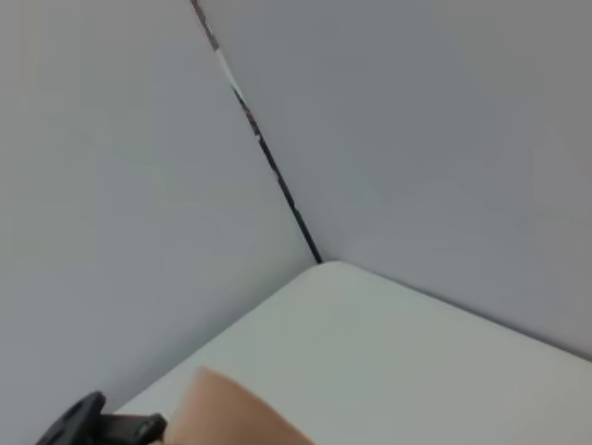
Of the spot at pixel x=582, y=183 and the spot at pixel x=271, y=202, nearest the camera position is the spot at pixel x=582, y=183.
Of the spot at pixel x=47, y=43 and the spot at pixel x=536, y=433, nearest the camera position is the spot at pixel x=536, y=433.
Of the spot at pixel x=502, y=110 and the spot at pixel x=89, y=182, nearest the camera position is the spot at pixel x=502, y=110.
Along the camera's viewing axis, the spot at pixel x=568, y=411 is 0.56 m out.
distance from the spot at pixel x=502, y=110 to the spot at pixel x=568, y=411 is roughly 0.17 m
